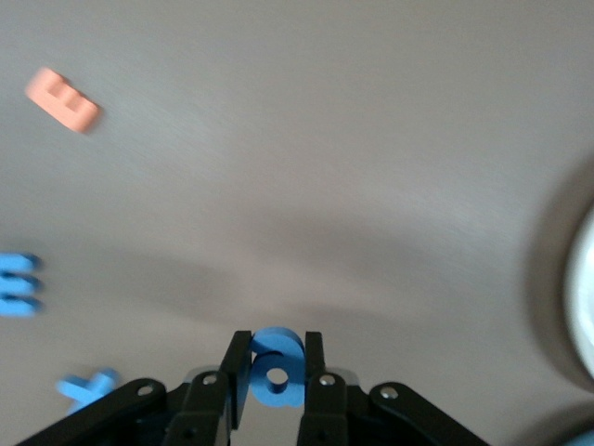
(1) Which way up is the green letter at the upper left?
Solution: The letter at the upper left isn't green; it's a pinkish orange, and it lies tilted.
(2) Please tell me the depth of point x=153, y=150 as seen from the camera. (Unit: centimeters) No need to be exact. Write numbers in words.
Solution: twenty-two centimetres
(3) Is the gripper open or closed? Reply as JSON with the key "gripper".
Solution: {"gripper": "closed"}
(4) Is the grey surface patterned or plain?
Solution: Plain, with soft shadows
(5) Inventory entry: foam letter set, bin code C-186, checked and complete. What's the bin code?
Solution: C-186
